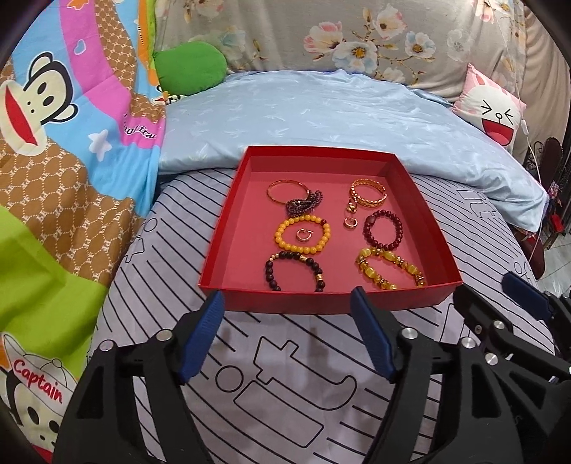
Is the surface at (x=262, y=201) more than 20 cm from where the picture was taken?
Yes.

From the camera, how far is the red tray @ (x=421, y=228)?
23.8 cm.

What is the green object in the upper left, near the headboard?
A cushion

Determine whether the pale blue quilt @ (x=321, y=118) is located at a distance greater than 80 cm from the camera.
No.

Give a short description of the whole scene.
A shallow red tray holding bead bracelets and gold-coloured jewellery sits on a bed with a patterned, striped sheet. A pale blue cover and cushions lie behind it, a colourful cartoon-print fabric is on the left, and dark gripper parts reach in from the bottom and right.

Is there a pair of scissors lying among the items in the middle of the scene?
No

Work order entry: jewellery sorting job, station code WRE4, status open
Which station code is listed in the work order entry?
WRE4

